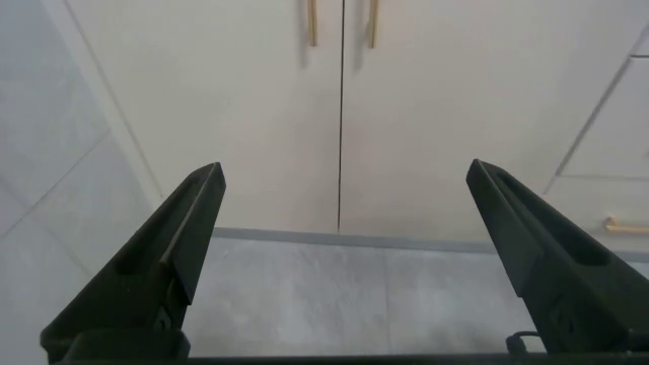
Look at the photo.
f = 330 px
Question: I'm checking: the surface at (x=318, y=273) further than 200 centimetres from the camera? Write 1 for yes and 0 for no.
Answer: 0

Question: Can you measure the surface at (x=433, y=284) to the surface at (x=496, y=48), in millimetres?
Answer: 530 millimetres

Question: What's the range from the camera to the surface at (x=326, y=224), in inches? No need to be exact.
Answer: 29 inches

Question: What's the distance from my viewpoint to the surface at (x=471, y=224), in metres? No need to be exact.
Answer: 0.69 metres

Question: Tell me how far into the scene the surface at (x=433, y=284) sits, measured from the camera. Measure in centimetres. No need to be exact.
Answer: 77 centimetres

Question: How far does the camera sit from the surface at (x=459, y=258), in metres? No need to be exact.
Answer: 0.82 metres

